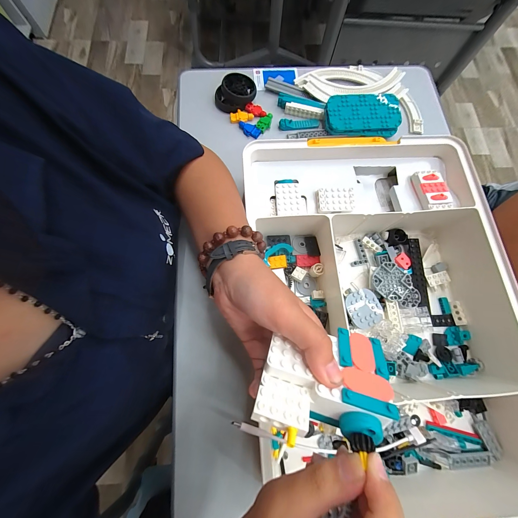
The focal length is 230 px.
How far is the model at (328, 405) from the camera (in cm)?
15.8
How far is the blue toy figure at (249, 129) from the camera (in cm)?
39.5
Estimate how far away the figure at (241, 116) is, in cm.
39.9
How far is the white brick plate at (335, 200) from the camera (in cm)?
29.1
